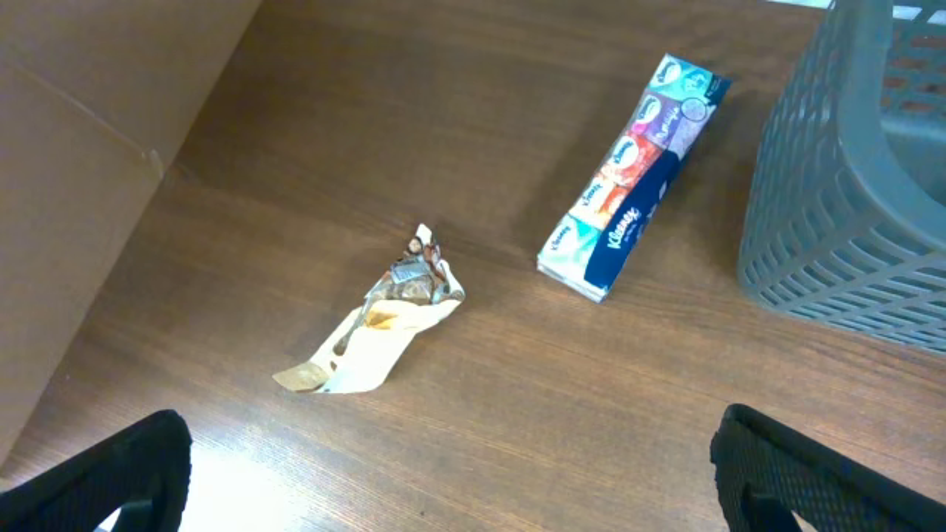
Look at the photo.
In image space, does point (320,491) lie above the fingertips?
No.

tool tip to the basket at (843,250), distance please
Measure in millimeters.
About 284 millimetres from the basket.

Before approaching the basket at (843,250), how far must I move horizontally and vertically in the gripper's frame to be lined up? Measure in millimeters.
The in-plane displacement from the gripper axis to the basket at (843,250) amounts to 214 millimetres right and 40 millimetres down.

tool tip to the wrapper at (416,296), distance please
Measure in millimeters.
About 358 millimetres from the wrapper at (416,296).

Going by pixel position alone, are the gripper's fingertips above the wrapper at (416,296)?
No.

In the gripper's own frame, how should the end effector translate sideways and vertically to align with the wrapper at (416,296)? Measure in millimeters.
Move the gripper 55 millimetres left and 150 millimetres down.

